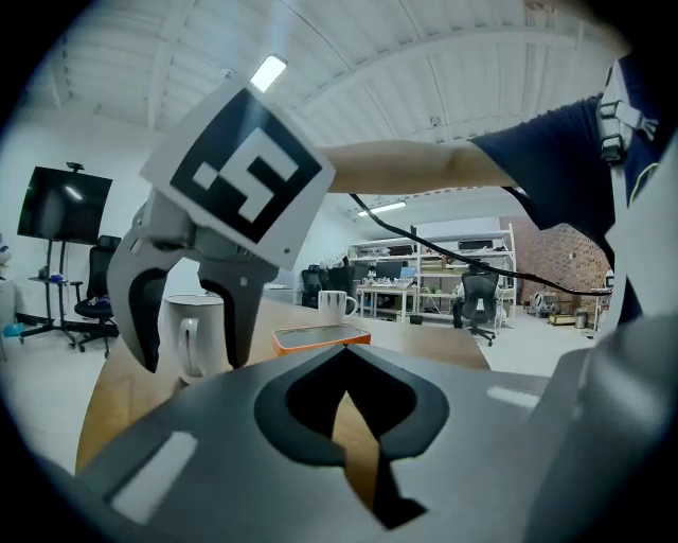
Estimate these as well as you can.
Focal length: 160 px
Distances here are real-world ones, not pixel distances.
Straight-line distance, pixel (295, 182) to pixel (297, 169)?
I'd say 0.4 in.
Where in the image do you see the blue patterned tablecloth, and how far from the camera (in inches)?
I can't tell, because I don't see any blue patterned tablecloth.
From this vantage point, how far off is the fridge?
No fridge in view, so I can't say.
